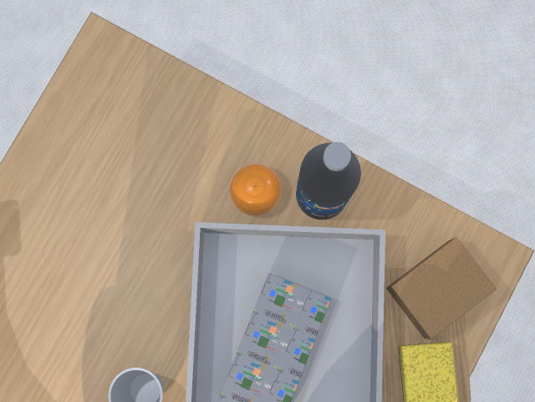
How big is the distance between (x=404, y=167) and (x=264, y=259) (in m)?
0.801

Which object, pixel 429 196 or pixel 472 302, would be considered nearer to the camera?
pixel 472 302

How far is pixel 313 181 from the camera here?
1.046m

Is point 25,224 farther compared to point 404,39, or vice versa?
point 404,39

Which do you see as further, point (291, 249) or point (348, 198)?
point (291, 249)

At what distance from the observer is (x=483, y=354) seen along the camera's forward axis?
1.902 metres

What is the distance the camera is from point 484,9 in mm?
2009

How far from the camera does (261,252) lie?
1.242 meters

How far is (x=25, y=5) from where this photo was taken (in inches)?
79.37

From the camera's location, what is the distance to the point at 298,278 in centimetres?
123.6

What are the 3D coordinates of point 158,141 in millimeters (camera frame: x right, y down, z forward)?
(-161, -88, 1268)

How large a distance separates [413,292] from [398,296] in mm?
22

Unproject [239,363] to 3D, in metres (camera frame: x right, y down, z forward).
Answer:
(-0.039, 0.223, 1.183)

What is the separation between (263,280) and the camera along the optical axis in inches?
48.67

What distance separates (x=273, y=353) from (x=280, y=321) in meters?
0.044

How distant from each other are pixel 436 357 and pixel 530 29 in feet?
3.565

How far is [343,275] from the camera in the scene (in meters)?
1.237
